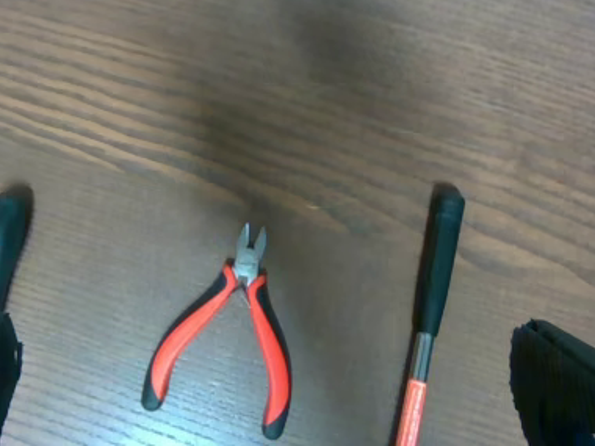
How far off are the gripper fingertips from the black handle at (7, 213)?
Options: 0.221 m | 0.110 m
0.221 m
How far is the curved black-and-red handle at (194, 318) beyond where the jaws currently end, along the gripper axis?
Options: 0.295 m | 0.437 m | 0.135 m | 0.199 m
0.135 m
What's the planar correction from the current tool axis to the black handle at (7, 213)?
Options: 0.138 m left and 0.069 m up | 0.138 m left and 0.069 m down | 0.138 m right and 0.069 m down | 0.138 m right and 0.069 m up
0.138 m left and 0.069 m down
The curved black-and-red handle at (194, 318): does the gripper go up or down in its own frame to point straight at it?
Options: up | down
down
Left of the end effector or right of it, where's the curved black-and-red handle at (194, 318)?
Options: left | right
left
